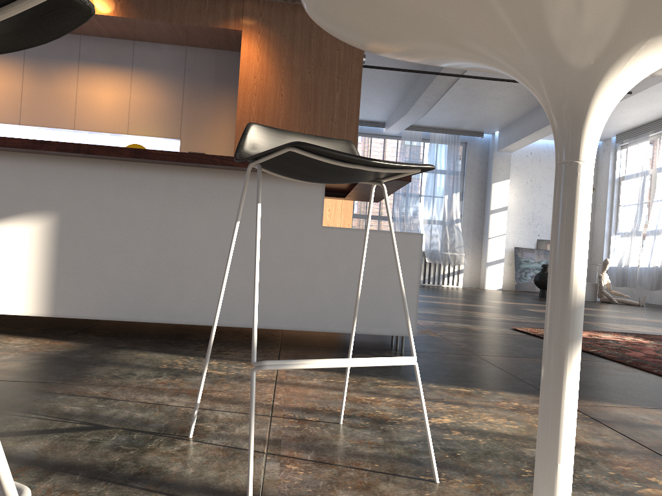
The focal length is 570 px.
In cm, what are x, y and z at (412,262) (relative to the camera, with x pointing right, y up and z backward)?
(30, -1, -304)

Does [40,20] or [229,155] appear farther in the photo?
[229,155]

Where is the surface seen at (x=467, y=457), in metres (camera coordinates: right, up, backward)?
(0.29, -0.51, -1.48)

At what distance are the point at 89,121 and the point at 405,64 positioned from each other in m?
6.06

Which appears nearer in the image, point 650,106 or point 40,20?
point 40,20

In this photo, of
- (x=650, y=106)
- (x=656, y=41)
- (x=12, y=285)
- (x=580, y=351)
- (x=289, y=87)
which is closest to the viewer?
(x=656, y=41)

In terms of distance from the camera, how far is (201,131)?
18.1 ft

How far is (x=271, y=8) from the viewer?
5021 millimetres

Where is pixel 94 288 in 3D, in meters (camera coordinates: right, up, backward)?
(-1.30, -0.14, -2.86)

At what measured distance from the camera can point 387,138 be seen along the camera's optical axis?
14.5m

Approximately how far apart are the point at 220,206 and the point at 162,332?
0.90 metres

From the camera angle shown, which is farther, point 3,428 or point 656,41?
point 3,428

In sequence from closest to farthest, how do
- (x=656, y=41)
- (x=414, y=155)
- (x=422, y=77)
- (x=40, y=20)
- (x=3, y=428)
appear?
1. (x=40, y=20)
2. (x=656, y=41)
3. (x=3, y=428)
4. (x=422, y=77)
5. (x=414, y=155)

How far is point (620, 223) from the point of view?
13450mm

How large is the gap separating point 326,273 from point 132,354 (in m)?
1.01

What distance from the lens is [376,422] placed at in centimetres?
176

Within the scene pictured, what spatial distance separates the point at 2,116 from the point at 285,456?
5.32 metres

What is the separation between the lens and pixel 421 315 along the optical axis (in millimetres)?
5609

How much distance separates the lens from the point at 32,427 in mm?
1483

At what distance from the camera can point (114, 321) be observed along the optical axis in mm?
3647

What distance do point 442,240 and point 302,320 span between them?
11.4 metres

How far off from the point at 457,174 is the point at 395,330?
472 inches

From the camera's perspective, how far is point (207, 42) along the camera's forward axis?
17.6 ft
